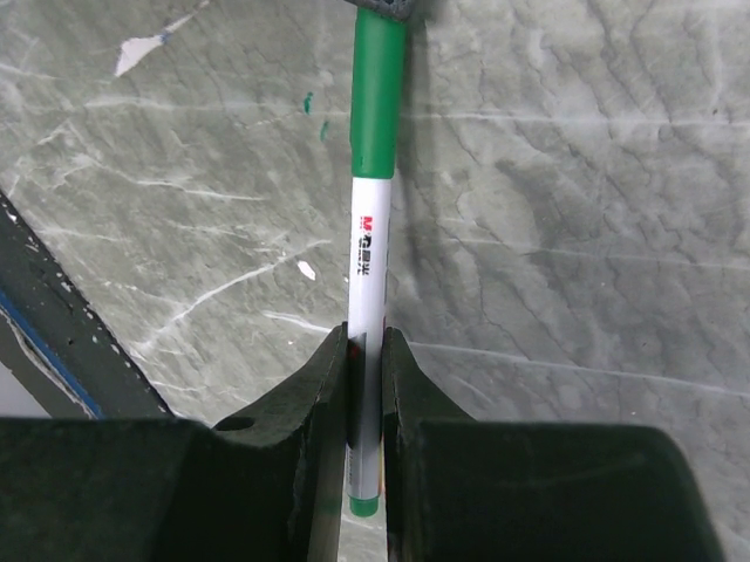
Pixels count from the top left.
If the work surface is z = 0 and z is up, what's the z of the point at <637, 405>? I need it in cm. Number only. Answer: 0.0
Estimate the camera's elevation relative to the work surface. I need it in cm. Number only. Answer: 12.2
